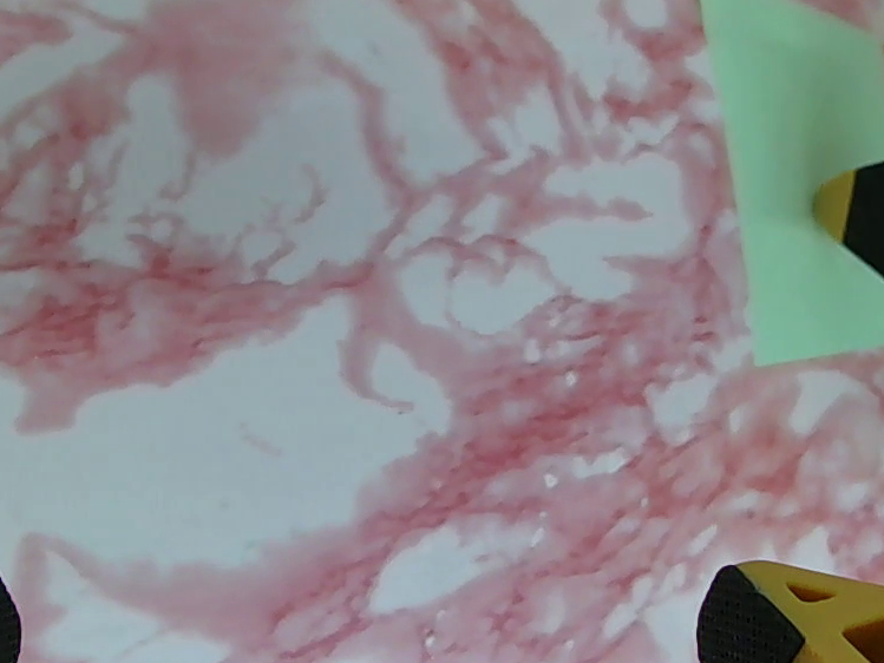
Measure the sideways offset of the green paper @ (811,106) from the jaws.
26.2 cm to the right
how far till the fingertips are even with the green paper @ (811,106)
about 28.4 cm
